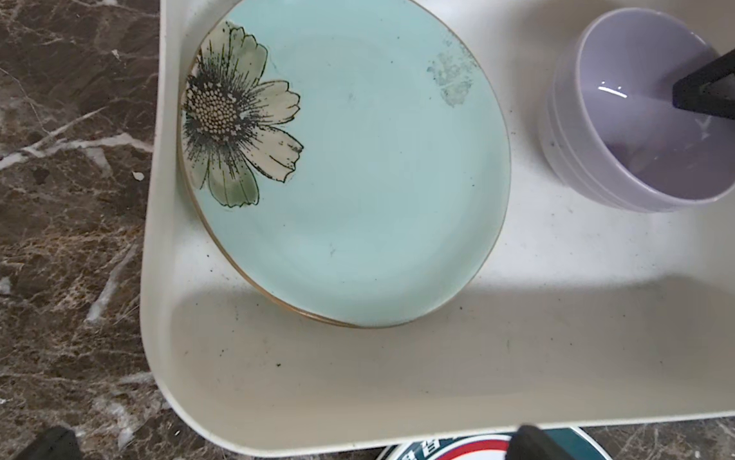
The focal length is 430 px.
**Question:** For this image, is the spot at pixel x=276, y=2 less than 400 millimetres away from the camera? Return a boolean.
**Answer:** true

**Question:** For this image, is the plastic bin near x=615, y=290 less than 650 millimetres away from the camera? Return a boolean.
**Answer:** true

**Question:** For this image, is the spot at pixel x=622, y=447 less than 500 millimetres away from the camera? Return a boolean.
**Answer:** true

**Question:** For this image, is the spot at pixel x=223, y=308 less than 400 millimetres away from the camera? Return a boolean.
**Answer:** true

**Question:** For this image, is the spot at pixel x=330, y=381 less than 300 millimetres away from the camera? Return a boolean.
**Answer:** true

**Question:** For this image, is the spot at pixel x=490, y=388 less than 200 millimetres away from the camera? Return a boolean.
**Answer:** false

